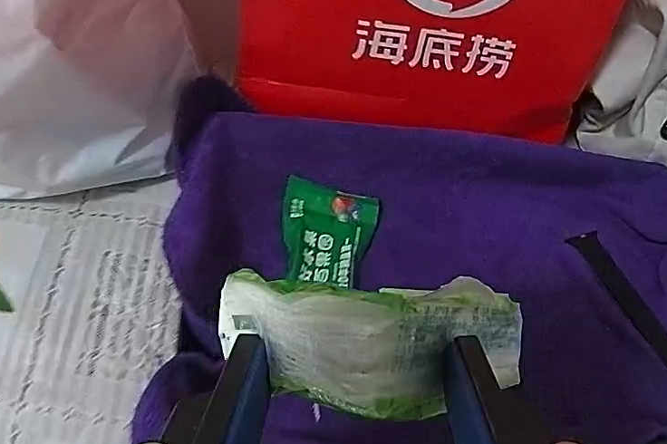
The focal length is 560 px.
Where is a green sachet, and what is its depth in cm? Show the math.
Position in the image: (327, 227)
Endpoints: (282, 225), (365, 249)
Size in the image = √((365 - 282)² + (249 - 225)²) = 86 px
Actual size ≈ 4.9 cm
Distance from the camera = focal length · actual size / size in the image = 560 · 4.9 / 86 = 31.9 cm
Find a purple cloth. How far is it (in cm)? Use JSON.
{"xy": [488, 207], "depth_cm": 35.4}
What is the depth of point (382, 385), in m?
0.119
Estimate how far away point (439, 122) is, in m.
0.353
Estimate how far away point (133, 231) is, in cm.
29.8
